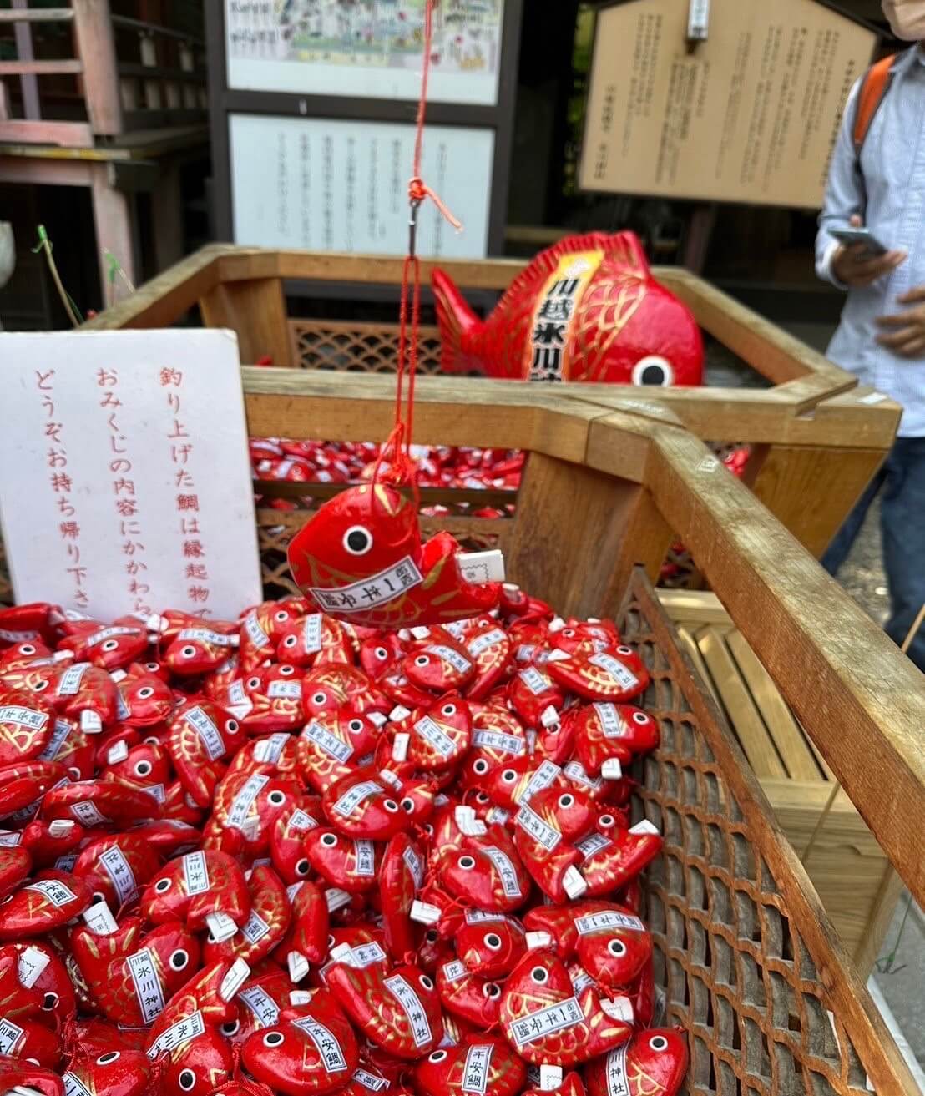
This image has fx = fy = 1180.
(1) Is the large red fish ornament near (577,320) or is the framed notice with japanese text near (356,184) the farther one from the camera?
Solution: the framed notice with japanese text
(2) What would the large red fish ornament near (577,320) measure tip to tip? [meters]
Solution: around 0.40m
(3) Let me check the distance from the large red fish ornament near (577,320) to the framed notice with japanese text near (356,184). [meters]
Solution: around 1.08m
